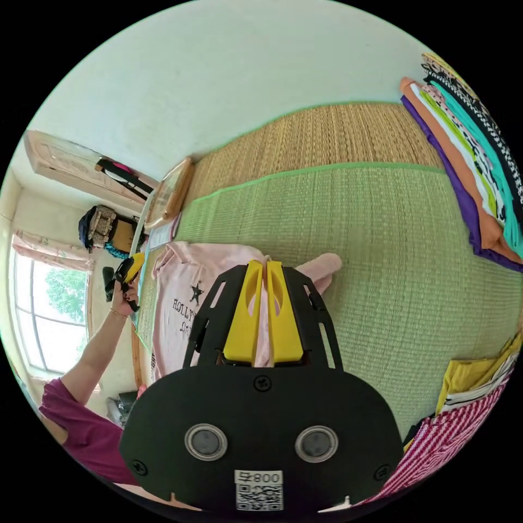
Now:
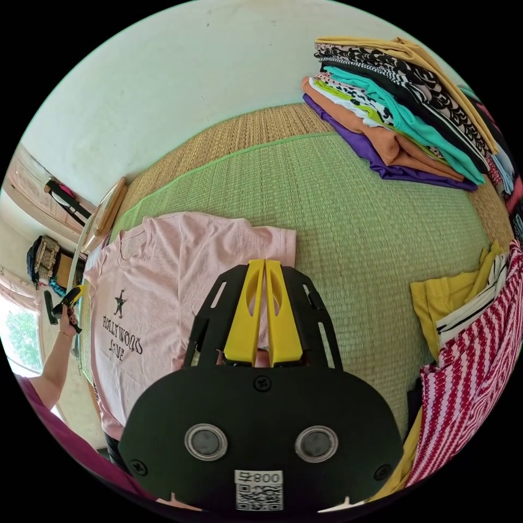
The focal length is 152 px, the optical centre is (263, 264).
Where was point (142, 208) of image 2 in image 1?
[221, 201]
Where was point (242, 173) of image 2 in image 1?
[350, 200]
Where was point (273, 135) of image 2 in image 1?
[379, 151]
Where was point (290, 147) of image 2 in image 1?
[401, 178]
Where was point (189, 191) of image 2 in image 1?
[284, 201]
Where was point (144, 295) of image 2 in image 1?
hidden
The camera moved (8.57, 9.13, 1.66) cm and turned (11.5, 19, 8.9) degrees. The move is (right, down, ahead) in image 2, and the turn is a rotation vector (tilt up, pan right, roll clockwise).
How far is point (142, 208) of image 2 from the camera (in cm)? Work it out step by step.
Match in image 1: (221, 201)
Lens distortion: too large to triangulate
Estimated depth ≈ 33.4 cm
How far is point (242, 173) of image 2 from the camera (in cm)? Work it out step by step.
Match in image 1: (350, 200)
Lens distortion: too large to triangulate
Estimated depth ≈ 24.2 cm
